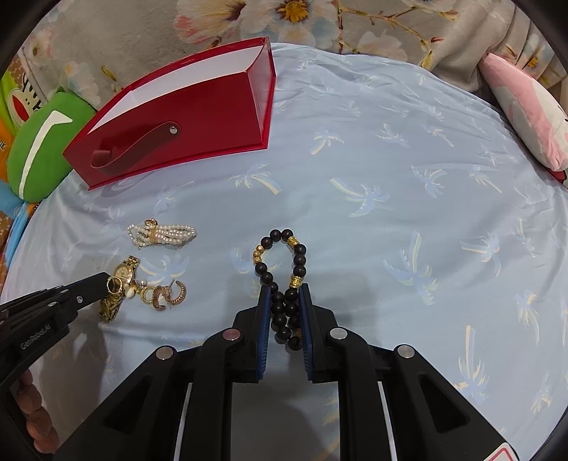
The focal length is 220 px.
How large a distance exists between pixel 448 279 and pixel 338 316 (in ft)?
0.279

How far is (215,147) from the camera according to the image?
0.228 m

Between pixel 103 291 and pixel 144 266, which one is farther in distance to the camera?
pixel 144 266

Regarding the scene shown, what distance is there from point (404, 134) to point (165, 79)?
0.457 meters

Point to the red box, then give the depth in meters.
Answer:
[177,117], 0.187 meters

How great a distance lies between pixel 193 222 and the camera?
0.177 m

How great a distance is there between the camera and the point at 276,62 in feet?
1.108

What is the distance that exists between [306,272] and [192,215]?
0.371ft

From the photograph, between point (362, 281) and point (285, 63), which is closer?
point (362, 281)

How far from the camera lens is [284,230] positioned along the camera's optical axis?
155 millimetres

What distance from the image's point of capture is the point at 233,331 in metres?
0.077

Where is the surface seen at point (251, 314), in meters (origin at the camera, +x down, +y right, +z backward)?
(0.033, -0.014, -0.091)

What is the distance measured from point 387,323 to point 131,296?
0.607 feet

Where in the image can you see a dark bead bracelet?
[280,266]

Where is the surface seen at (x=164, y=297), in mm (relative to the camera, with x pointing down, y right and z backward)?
(43, -88, -139)

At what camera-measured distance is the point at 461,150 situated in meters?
0.207

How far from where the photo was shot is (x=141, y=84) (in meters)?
0.312

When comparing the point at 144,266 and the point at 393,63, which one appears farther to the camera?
the point at 393,63

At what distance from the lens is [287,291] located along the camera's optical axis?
125 mm
